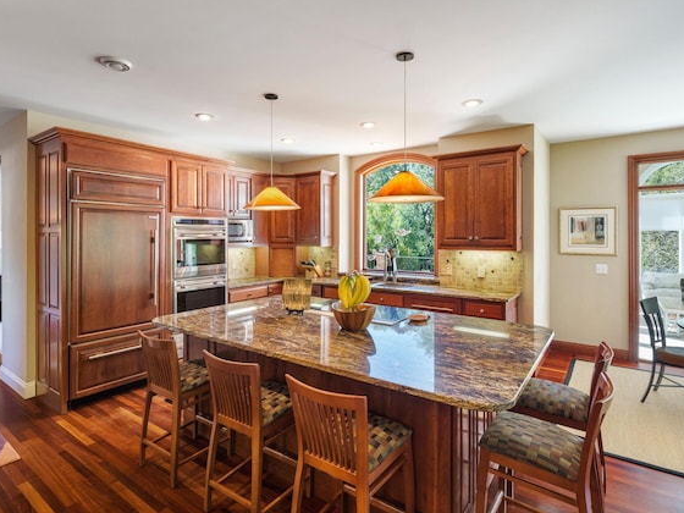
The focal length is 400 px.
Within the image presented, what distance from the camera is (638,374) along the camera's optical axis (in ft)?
14.5

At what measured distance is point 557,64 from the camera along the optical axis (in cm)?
279

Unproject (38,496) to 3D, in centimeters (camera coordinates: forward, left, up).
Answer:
(224, 178, -140)

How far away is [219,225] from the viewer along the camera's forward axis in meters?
4.51

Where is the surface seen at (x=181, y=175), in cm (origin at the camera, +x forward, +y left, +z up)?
(409, 169, 85)

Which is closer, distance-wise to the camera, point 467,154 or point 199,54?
point 199,54

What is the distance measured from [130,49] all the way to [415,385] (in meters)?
2.58

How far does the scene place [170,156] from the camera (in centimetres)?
398

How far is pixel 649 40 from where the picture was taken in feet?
8.17

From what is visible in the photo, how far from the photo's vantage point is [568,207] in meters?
5.10

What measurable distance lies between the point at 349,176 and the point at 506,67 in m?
3.22

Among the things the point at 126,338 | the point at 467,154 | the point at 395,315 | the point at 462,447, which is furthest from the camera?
the point at 467,154

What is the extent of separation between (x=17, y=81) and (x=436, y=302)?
13.8ft

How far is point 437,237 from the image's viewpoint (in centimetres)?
470

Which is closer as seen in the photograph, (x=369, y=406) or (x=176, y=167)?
(x=369, y=406)

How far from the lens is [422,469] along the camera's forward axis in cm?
189

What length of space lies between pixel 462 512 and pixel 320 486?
2.58 feet

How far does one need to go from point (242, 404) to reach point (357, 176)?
14.4ft

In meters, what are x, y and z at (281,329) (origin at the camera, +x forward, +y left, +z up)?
(2.51, 0.39, -0.46)

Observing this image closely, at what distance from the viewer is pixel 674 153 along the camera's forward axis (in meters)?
4.53

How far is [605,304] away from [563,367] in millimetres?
1026

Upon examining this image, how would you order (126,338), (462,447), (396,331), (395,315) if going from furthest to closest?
(126,338) > (395,315) > (396,331) > (462,447)
